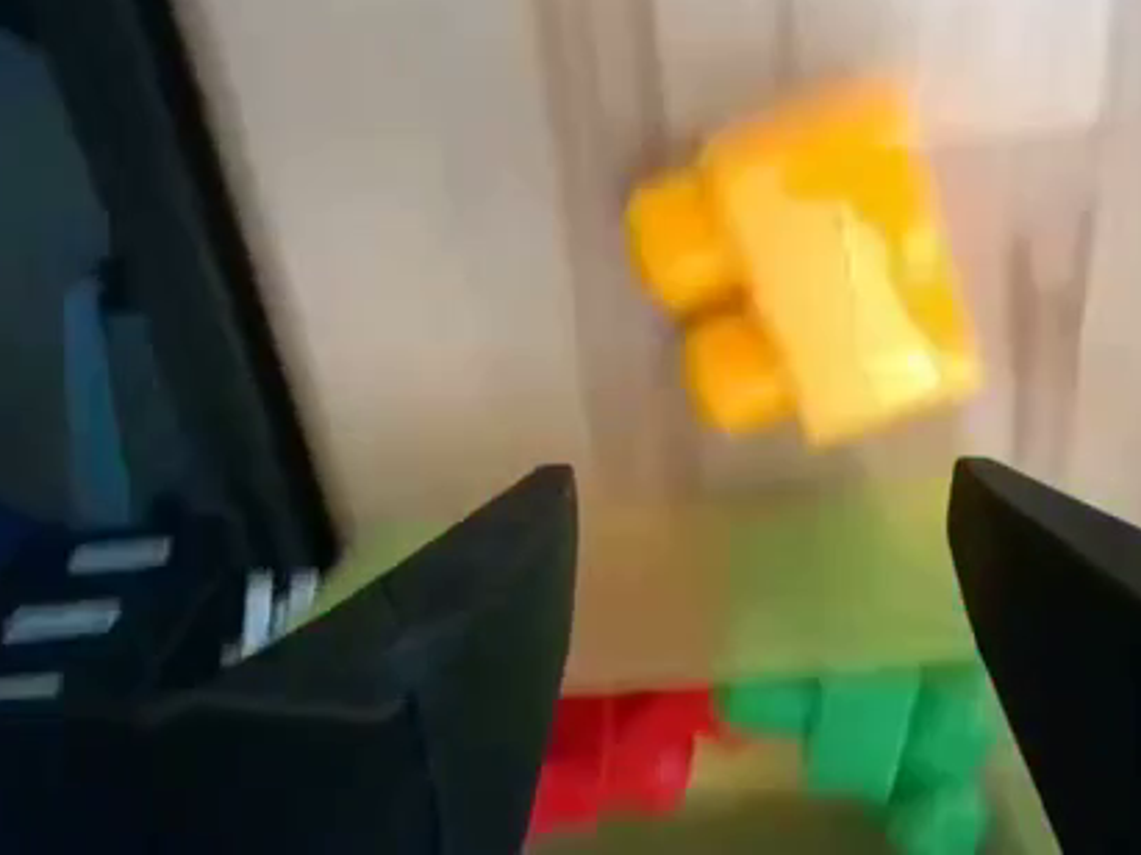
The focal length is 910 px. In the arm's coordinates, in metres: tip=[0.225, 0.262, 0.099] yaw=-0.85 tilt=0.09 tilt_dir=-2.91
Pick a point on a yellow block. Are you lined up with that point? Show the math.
Yellow block: pixel (814, 259)
Where the gripper would land: (752, 293)
Error right in the picture ≈ 0.012 m
Error up in the picture ≈ 0.007 m
Picture right, in the arm's axes = (cos(yaw), sin(yaw)) = (cos(-0.85), sin(-0.85)) = (0.660, -0.751)
Picture up, in the arm's axes = (-sin(yaw), cos(yaw)) = (0.751, 0.660)
Move = error right · picture right + error up · picture up = 0.012 · (0.660, -0.751) + 0.007 · (0.751, 0.660) = (0.013, -0.004) m
New position = tip + move = (0.225, 0.262) + (0.013, -0.004) = (0.238, 0.258) m
Distance to move = √(0.013² + (-0.004)²) = 0.014 m
Lined up (within 0.02 m)? 0.014 < 0.02, so yes
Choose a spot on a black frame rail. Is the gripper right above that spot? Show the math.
Black frame rail: pixel (184, 273)
Where the gripper would land: (752, 293)
Error right in the picture ≈ -0.125 m
Error up in the picture ≈ -0.005 m (measured parallel to the ground, though from here the point appears above the landing spot)
Picture right, in the arm's axes = (cos(yaw), sin(yaw)) = (cos(-0.85), sin(-0.85)) = (0.660, -0.751)
Picture up, in the arm's axes = (-sin(yaw), cos(yaw)) = (0.751, 0.660)
Move = error right · picture right + error up · picture up = -0.125 · (0.660, -0.751) + (-0.005) · (0.751, 0.660) = (-0.086, 0.091) m
New position = tip + move = (0.225, 0.262) + (-0.086, 0.091) = (0.139, 0.353) m
Distance to move = √((-0.086)² + 0.091²) = 0.125 m
Lined up (within 0.02 m)? 0.125 ≥ 0.02, so no
